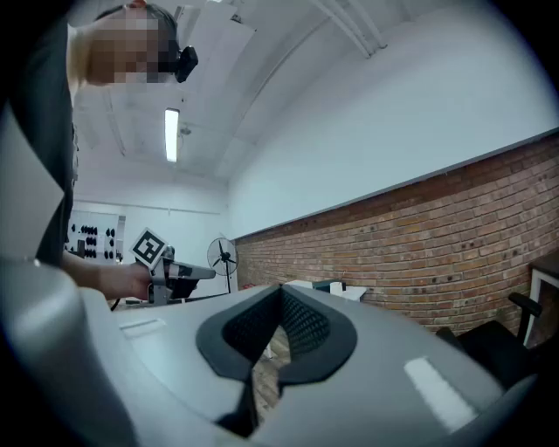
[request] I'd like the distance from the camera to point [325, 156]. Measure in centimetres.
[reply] 106.9 centimetres.
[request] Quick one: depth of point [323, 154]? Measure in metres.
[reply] 1.087 metres.
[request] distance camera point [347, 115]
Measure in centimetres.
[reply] 87.6 centimetres.
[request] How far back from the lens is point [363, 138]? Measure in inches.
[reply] 31.2 inches.
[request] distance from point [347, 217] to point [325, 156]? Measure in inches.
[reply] 22.5 inches.
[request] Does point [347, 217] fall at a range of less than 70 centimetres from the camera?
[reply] No.
